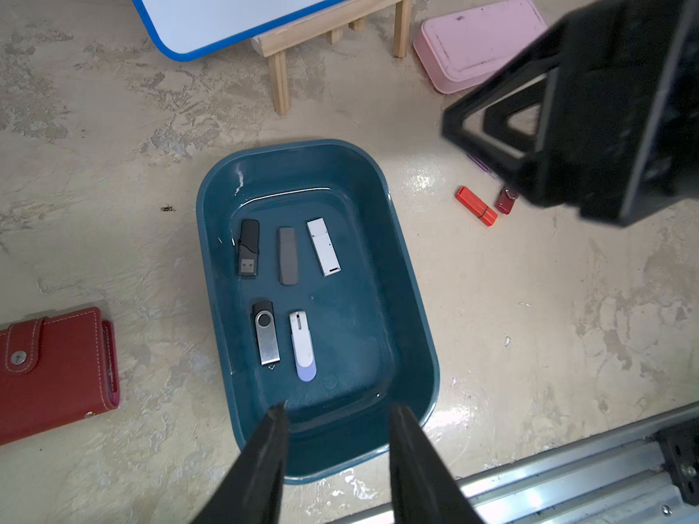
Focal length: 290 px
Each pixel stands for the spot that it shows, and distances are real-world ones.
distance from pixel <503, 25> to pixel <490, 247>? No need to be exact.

around 28 centimetres

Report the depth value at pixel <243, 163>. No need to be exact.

around 24 centimetres

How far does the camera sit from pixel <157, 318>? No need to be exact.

around 26 centimetres

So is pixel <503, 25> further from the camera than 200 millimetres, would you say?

yes

